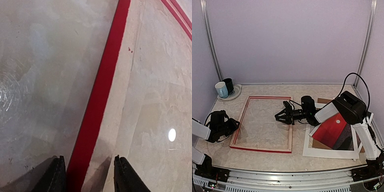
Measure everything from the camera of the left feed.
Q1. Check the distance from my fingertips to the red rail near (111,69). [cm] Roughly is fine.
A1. 7 cm.

